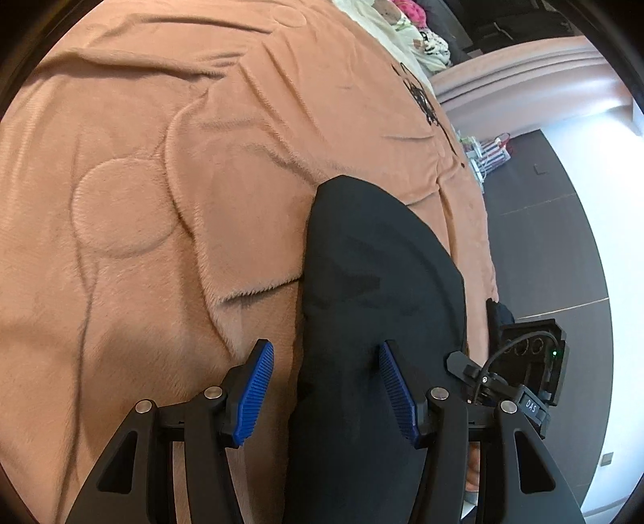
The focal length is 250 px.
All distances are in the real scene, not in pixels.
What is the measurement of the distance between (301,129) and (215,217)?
0.108 meters

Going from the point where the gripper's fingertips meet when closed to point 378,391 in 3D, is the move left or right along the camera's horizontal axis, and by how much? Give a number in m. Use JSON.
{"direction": "right", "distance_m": 0.030}

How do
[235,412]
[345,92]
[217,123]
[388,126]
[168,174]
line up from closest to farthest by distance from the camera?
1. [235,412]
2. [168,174]
3. [217,123]
4. [345,92]
5. [388,126]

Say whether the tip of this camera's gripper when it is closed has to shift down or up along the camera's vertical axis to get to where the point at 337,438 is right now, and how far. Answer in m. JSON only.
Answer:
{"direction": "down", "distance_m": 0.041}

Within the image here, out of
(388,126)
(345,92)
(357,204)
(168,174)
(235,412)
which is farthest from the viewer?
(388,126)

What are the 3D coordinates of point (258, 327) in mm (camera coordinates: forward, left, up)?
(116, 31, -25)

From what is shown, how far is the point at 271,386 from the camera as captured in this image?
11.5 cm

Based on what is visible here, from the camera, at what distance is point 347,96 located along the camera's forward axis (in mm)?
233

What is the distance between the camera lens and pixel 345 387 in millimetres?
108

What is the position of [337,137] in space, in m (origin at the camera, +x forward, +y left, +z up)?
(0.197, -0.013, 0.124)

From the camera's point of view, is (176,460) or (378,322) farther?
(378,322)

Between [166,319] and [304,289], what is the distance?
0.073 meters

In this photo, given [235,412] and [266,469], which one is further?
[266,469]

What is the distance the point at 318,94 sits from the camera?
195 mm

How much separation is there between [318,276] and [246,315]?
0.043 meters

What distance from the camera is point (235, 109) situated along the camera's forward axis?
0.419 feet

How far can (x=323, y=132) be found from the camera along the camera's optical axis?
0.185 m

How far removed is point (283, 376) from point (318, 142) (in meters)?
0.168

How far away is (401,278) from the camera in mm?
153

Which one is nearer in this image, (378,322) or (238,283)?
(238,283)

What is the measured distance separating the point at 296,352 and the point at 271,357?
24mm

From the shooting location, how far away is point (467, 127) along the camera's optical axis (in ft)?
3.982

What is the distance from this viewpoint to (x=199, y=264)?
0.328 feet

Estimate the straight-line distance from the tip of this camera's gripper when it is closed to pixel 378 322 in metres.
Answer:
0.033

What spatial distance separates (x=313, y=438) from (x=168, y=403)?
0.067 metres

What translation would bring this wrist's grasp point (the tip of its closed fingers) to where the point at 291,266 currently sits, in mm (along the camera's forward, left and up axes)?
(5, 17, 40)

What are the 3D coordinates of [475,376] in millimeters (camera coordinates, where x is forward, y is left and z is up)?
(165, -126, -83)
